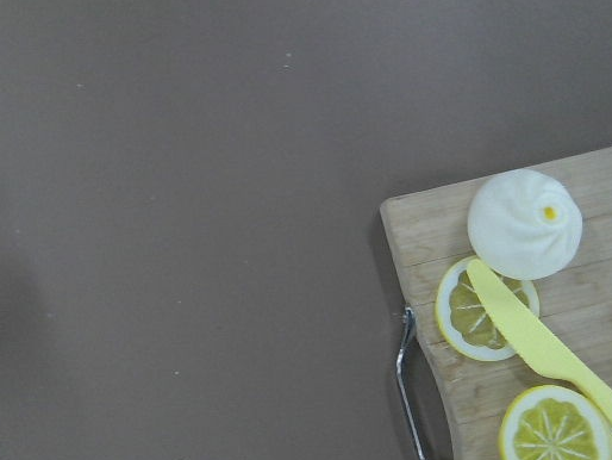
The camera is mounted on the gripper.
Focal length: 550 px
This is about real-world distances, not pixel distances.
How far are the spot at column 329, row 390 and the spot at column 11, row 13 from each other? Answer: 29.6cm
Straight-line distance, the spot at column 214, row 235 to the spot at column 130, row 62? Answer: 11.9cm
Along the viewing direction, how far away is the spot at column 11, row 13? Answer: 33.6cm
